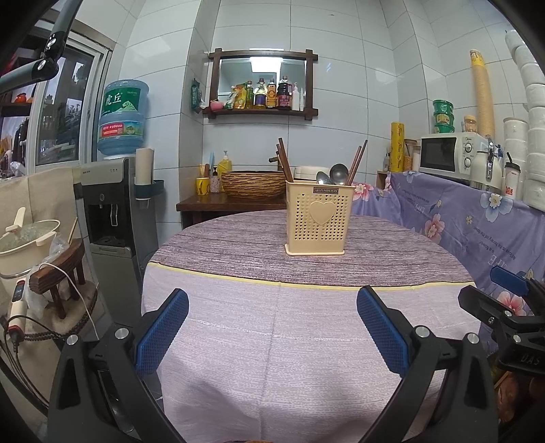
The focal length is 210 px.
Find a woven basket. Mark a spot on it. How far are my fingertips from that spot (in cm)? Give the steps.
Where the fingertips would meet: at (272, 283), depth ≈ 13.1 cm
Woven basket: at (250, 185), depth ≈ 99.9 cm
Ahead = object depth − fingertip depth = 99.9 − 13.1 = 86.8 cm
Right of the fingertips ≈ -10.8 cm
Down from the fingertips ≈ -24.7 cm
Total distance = √(ahead² + right² + down²) = √(86.8² + (-10.8)² + (-24.7)²) = 90.9 cm
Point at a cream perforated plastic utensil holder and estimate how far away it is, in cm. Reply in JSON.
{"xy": [318, 210], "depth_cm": 41.8}
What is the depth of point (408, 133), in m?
1.19
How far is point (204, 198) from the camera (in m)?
1.11
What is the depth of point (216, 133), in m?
1.30
